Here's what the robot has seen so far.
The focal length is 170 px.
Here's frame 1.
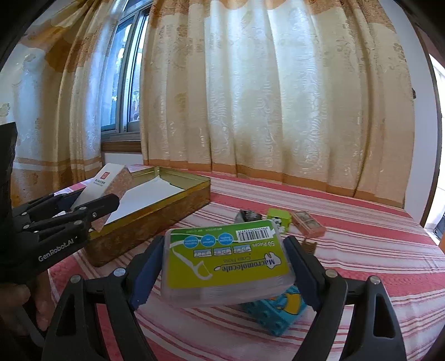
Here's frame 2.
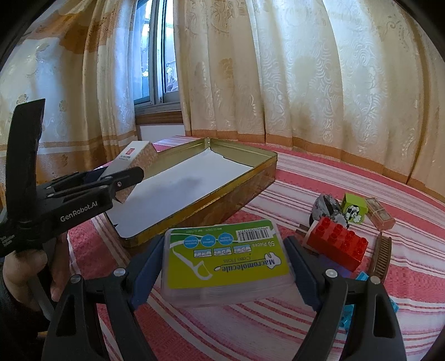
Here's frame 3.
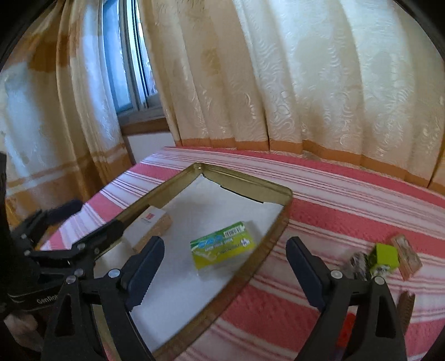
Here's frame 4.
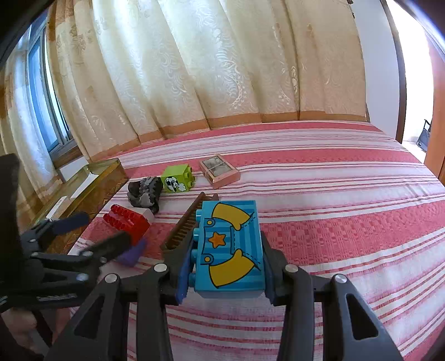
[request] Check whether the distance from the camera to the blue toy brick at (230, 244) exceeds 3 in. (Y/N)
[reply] Y.
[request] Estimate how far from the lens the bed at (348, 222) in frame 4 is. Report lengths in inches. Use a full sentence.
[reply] Seen from the camera, the bed at (348, 222) in frame 4 lies at a depth of 5.8 in.
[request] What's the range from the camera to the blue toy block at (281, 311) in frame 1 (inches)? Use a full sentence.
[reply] The distance from the camera to the blue toy block at (281, 311) in frame 1 comes out to 4.4 in.
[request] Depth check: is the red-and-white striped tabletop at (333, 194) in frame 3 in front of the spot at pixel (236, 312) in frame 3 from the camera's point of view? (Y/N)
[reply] N.
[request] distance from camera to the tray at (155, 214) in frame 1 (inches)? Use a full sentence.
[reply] The z-distance from the camera to the tray at (155, 214) in frame 1 is 9.6 in.
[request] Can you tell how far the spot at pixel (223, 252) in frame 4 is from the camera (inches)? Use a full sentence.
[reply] The z-distance from the camera to the spot at pixel (223, 252) in frame 4 is 3.6 in.
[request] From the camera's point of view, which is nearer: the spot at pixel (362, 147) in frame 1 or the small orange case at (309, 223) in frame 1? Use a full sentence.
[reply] Comparing how far the spot at pixel (362, 147) in frame 1 and the small orange case at (309, 223) in frame 1 are from the camera, the nearer is the small orange case at (309, 223) in frame 1.
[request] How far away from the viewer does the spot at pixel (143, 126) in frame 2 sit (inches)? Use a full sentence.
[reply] The distance from the camera to the spot at pixel (143, 126) in frame 2 is 34.2 in.
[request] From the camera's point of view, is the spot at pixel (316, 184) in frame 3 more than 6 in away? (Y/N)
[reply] Y.
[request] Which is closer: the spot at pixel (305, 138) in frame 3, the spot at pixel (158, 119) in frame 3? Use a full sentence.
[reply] Of the two, the spot at pixel (305, 138) in frame 3 and the spot at pixel (158, 119) in frame 3, the one nearest the camera is the spot at pixel (305, 138) in frame 3.
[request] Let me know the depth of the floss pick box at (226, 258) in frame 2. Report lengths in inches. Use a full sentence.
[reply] From the lens, the floss pick box at (226, 258) in frame 2 is about 3.7 in away.
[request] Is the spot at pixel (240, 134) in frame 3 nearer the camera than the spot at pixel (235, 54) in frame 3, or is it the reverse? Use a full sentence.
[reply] For the spot at pixel (240, 134) in frame 3 versus the spot at pixel (235, 54) in frame 3, closer to the camera is the spot at pixel (235, 54) in frame 3.
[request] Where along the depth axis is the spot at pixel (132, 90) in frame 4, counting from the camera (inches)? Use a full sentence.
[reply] Looking through the camera, the spot at pixel (132, 90) in frame 4 is about 15.2 in away.
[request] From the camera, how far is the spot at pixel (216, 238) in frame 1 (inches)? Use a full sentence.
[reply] The z-distance from the camera to the spot at pixel (216, 238) in frame 1 is 4.1 in.
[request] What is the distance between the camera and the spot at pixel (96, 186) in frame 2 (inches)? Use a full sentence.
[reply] The scene depth at the spot at pixel (96, 186) in frame 2 is 4.5 in.
